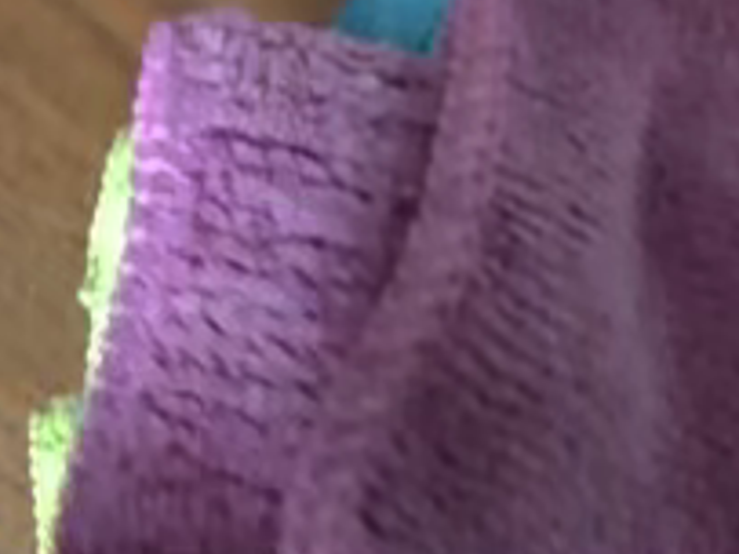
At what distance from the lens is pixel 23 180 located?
8.46 inches

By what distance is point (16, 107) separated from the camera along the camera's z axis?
0.708 ft

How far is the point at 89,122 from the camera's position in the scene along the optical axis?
21.9 centimetres

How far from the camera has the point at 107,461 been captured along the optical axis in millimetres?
92

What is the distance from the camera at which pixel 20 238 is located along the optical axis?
0.701 feet

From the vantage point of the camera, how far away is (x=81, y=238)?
0.216 metres

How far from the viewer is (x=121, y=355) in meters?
0.094

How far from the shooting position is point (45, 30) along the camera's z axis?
0.716ft

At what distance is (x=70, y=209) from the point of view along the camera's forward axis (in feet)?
0.710
